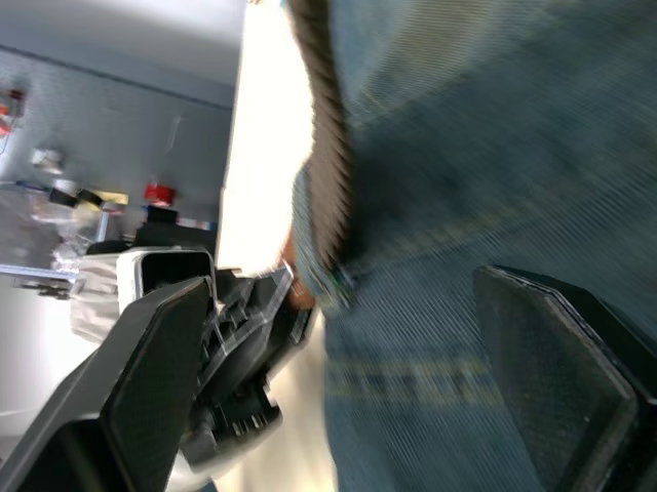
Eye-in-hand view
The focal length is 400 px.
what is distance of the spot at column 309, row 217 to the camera Approx. 11.7 centimetres.
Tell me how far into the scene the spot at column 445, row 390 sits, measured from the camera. Approx. 10.7 centimetres.
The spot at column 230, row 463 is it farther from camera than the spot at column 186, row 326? Yes.
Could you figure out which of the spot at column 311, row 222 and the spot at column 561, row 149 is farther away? The spot at column 311, row 222.
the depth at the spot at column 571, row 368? Approx. 6.4 centimetres.
